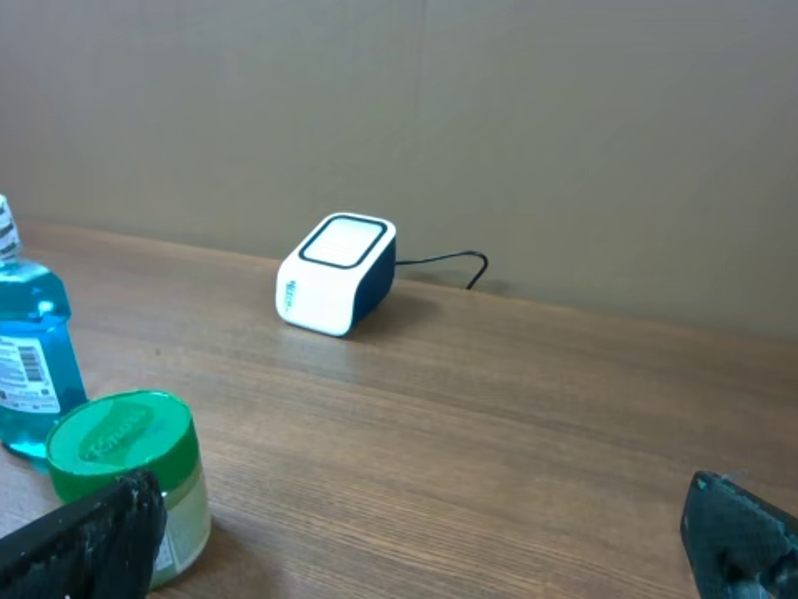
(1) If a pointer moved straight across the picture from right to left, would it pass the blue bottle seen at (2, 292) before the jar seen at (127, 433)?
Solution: no
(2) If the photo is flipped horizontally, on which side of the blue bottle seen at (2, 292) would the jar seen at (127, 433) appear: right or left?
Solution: left
